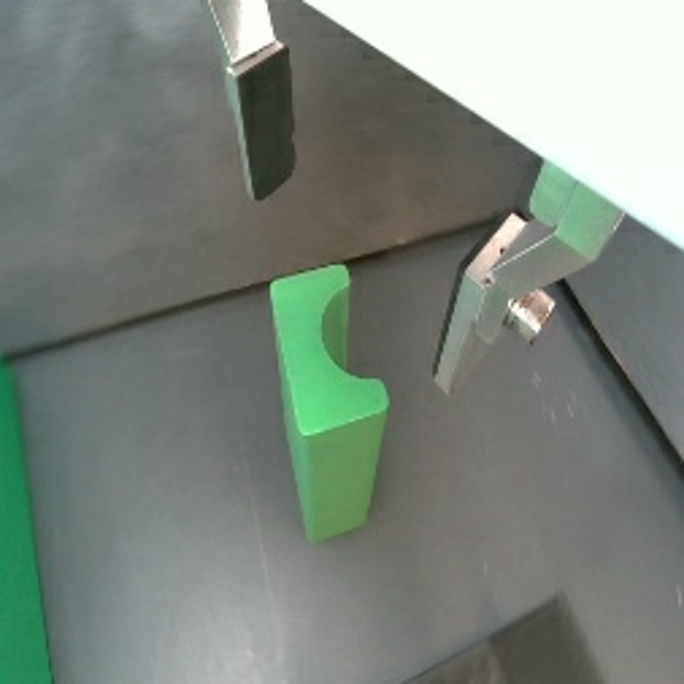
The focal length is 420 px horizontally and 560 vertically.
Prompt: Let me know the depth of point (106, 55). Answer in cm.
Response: It's 26.0 centimeters away.

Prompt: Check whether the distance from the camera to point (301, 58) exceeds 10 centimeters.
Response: yes

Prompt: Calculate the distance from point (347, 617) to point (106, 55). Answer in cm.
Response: Roughly 28.9 centimeters in a straight line.

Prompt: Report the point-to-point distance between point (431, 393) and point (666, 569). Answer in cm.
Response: I get 14.6 centimeters.

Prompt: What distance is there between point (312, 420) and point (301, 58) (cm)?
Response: Estimated: 21.6 centimeters.

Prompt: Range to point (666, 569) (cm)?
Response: The depth is 23.6 centimeters.

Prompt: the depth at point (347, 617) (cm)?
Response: 21.8 centimeters, roughly.

